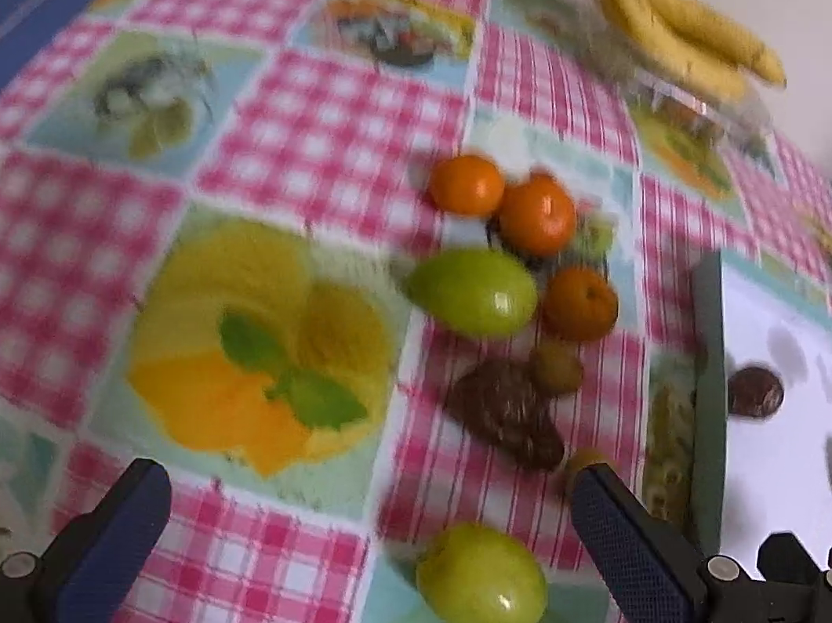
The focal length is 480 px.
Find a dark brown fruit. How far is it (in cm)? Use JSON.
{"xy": [495, 401], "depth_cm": 16.8}
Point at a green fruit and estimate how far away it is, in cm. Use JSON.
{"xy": [482, 581], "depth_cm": 13.6}
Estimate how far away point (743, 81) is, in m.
0.283
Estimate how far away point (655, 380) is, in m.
0.219
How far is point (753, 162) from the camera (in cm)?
34.2
